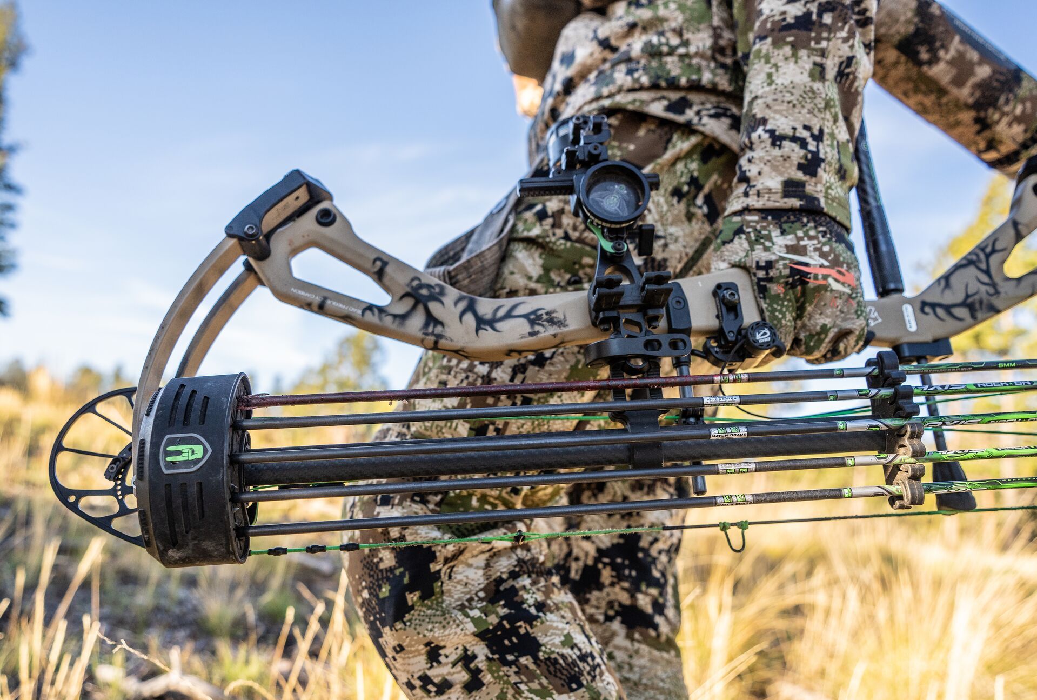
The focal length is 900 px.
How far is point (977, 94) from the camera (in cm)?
81.0
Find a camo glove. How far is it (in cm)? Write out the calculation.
Position in the image: (800, 279)
Endpoints: (743, 213), (857, 350)
Apparent size = sqrt((857 - 743)**2 + (350 - 213)**2) = 178 px
Physical size ~ 11.7 cm
Depth = focal length * physical size / apparent size = 900 * 11.7 / 178 = 59.2 cm
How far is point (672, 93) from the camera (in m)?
0.67
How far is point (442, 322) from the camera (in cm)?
59.1
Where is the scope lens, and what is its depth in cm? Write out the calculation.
Position in the image: (614, 194)
Endpoints: (583, 188), (644, 201)
Apparent size = sqrt((644 - 583)**2 + (201 - 188)**2) = 62 px
Physical size ~ 4.0 cm
Depth = focal length * physical size / apparent size = 900 * 4.0 / 62 = 58.1 cm
